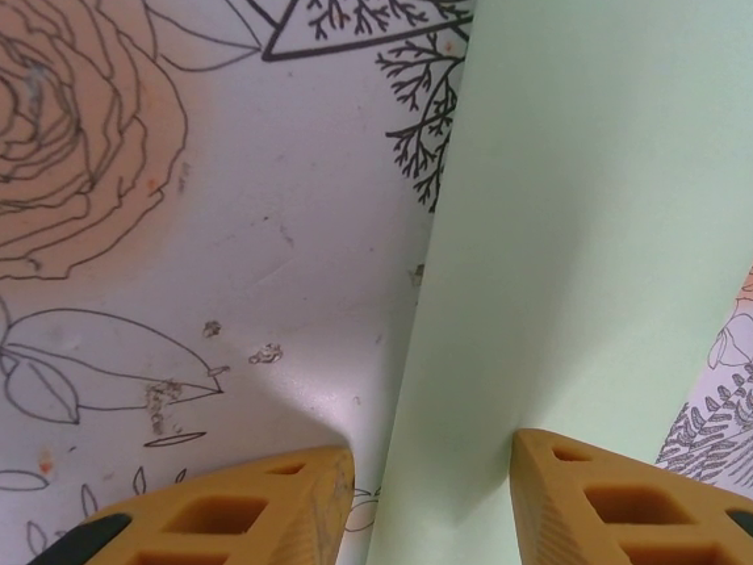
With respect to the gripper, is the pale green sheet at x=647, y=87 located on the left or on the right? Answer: right
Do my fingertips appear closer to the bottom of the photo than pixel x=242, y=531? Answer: no
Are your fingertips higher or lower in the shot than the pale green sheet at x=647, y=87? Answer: lower
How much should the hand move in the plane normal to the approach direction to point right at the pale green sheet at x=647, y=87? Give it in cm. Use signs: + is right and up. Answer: 3.5, 6.2
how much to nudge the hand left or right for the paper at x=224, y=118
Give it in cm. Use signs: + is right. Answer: -2.3
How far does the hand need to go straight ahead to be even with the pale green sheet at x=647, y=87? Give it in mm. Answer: 16
